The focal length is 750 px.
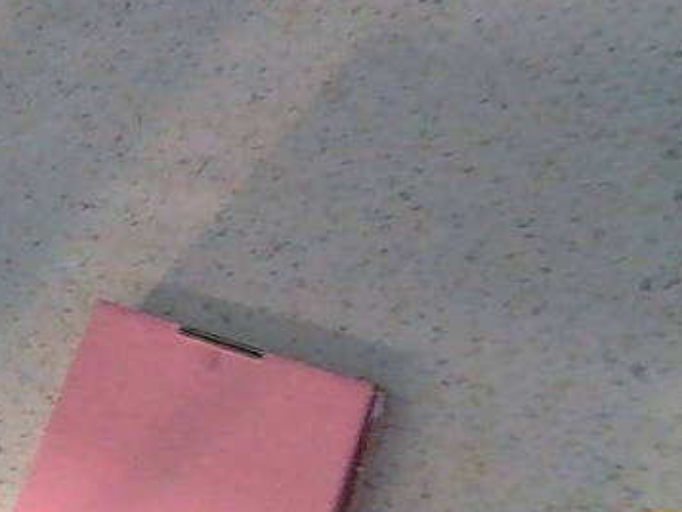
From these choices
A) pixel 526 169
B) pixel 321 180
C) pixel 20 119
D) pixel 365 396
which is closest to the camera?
pixel 365 396

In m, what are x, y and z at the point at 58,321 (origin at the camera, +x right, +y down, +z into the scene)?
(-0.137, 0.032, 0.349)

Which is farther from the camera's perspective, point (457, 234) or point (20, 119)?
point (20, 119)

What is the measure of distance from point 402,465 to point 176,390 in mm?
91

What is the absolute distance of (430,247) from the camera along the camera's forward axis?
0.31 metres

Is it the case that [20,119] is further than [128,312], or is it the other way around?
[20,119]

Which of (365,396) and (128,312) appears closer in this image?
(365,396)

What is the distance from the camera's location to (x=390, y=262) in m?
0.32

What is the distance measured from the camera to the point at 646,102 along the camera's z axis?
0.31 m

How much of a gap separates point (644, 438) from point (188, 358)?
0.17 metres

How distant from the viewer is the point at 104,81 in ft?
1.29

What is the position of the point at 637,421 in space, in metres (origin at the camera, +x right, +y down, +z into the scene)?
(0.101, 0.058, 0.272)

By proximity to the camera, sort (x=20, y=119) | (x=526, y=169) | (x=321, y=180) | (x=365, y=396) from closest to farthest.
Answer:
(x=365, y=396) → (x=526, y=169) → (x=321, y=180) → (x=20, y=119)

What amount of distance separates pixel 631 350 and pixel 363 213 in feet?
0.38

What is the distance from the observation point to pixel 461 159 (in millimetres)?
323

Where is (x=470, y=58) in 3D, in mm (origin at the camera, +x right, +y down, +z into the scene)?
(55, -86, 339)

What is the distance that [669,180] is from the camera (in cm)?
29.8

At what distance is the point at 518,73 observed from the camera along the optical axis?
1.083ft

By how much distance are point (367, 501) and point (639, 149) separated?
0.17 meters

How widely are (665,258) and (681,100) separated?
0.07m

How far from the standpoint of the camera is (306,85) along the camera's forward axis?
1.170 feet

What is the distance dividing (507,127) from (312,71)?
9.6cm

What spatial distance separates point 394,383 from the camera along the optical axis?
11.73 inches
